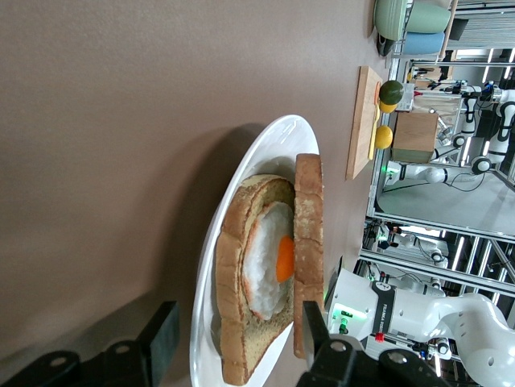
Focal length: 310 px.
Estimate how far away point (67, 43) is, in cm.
10.2
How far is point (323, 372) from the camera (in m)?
0.093
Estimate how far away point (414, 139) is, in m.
2.695
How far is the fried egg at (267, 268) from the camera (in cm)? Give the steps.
Physical span: about 8.6 cm
Opposite edges: (267, 205), (267, 319)
Apparent span = 319 - 205 = 114 px
Distance from the camera = focal length * physical span / apparent span = 310 * 8.6 / 114 = 23.4 cm
